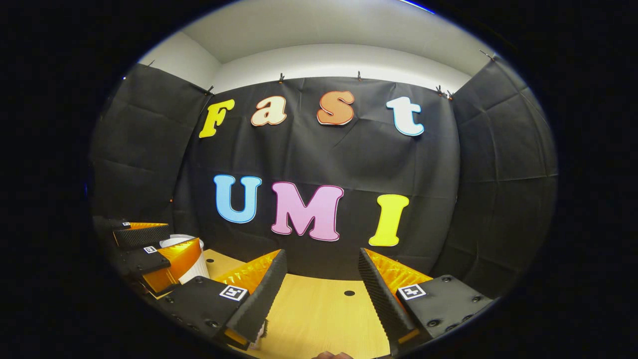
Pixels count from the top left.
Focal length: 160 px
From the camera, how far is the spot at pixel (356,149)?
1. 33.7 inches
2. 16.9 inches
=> 1. 33.7 inches
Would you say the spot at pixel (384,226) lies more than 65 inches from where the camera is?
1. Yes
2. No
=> 2. No
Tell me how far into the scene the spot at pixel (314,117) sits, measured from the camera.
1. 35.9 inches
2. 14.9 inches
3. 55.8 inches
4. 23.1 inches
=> 1. 35.9 inches
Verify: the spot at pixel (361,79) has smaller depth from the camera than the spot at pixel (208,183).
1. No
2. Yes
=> 2. Yes
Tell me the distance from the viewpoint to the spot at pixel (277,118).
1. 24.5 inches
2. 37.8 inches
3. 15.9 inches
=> 2. 37.8 inches
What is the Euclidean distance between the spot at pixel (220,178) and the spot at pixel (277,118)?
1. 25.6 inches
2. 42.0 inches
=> 1. 25.6 inches
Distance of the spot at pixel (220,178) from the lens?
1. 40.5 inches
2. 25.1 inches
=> 1. 40.5 inches
